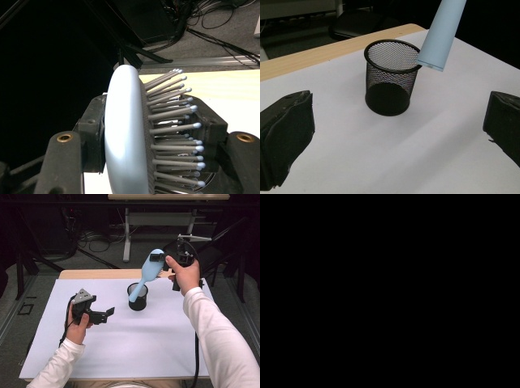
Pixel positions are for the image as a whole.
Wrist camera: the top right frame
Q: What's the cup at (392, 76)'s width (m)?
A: Around 0.078 m
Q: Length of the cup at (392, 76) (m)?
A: Around 0.127 m
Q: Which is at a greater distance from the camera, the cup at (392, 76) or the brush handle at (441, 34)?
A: The cup
